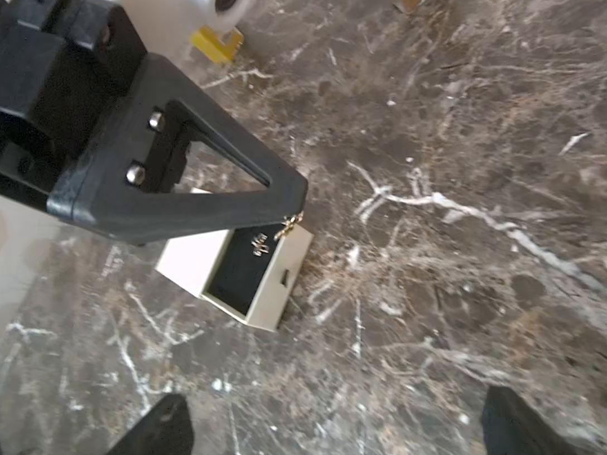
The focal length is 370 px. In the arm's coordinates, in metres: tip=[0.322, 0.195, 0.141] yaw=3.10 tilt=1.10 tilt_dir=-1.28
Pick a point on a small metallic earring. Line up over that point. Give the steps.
Small metallic earring: pixel (259, 245)
Spot straight below the gripper: (479, 425)
Offset right in the image ~ -0.147 m
Offset up in the image ~ 0.118 m
Image right, in the arm's axes = (cos(yaw), sin(yaw)) = (cos(3.10), sin(3.10)) = (-0.999, 0.042)
Image up, in the arm's axes = (-sin(yaw), cos(yaw)) = (-0.042, -0.999)
Move = offset right * image right + offset up * image up = -0.147 * (-0.999, 0.042) + 0.118 * (-0.042, -0.999) = (0.142, -0.124) m
Target = tip + move = (0.322, 0.195) + (0.142, -0.124) = (0.464, 0.071) m
Distance to move = sqrt(0.142**2 + (-0.124)**2) = 0.189 m
Already lined up (within 0.02 m)? 0.189 >= 0.02, so no
